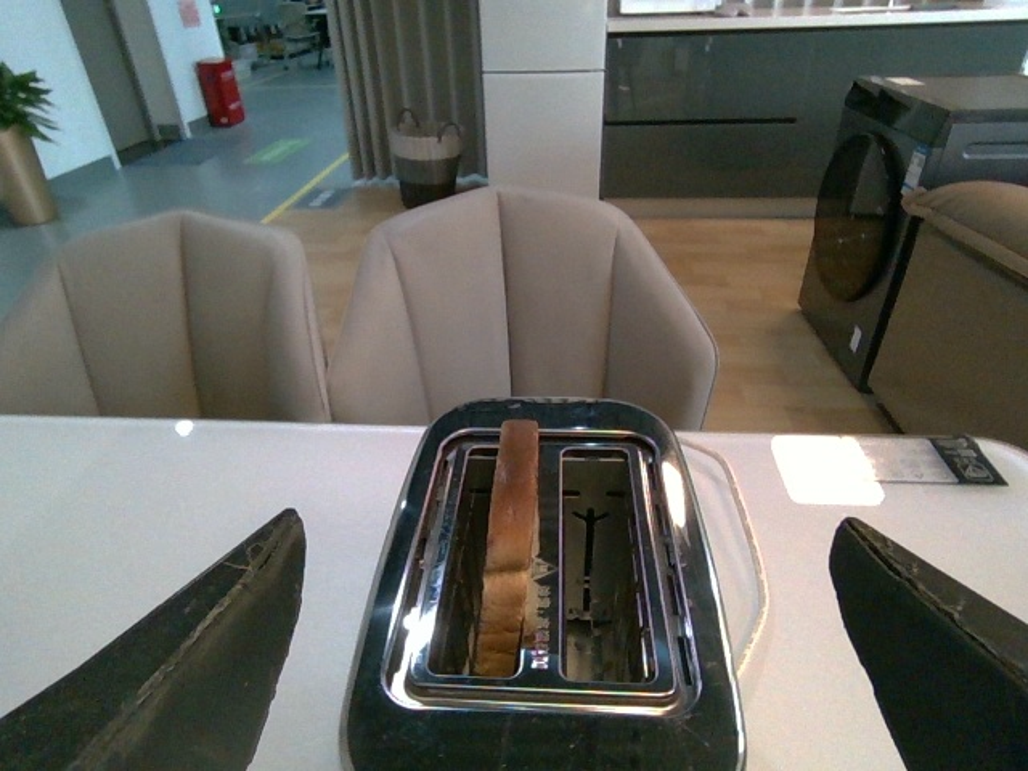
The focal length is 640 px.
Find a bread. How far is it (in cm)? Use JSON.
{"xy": [511, 538], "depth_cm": 26.7}
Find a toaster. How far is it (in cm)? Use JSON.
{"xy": [546, 713], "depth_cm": 23.0}
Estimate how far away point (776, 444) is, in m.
0.668
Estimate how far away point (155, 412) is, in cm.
87.9
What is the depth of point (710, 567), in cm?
29.1
